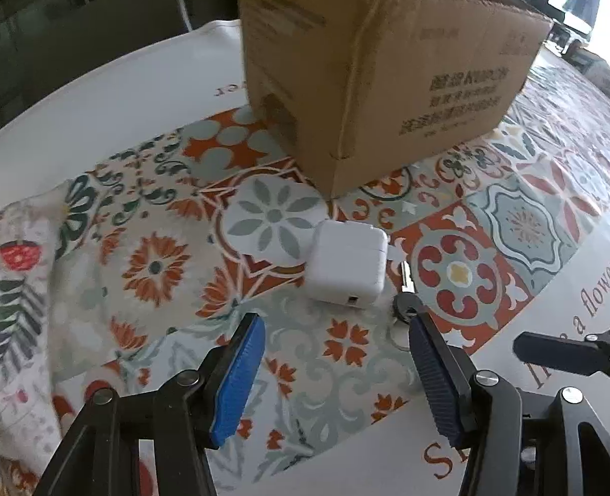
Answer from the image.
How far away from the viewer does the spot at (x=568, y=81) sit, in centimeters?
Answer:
About 41.7 cm.
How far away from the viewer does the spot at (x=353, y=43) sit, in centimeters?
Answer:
About 11.6 cm.
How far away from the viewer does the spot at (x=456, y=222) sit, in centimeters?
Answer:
About 21.7 cm.
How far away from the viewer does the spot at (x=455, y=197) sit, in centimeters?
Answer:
About 22.9 cm.
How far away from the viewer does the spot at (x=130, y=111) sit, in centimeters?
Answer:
About 29.4 cm.
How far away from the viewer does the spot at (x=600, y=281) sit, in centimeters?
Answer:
About 18.8 cm.
